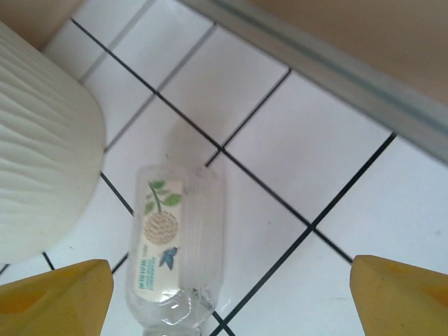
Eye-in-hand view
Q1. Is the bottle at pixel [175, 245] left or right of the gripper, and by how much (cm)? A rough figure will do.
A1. 3 cm left

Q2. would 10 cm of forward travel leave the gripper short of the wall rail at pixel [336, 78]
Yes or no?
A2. yes

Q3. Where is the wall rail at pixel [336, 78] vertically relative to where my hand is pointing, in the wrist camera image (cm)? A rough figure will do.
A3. 4 cm up

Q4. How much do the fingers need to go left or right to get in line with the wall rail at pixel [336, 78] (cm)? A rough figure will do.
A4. 9 cm right

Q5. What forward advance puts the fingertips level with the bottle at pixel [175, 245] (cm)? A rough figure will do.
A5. about 7 cm

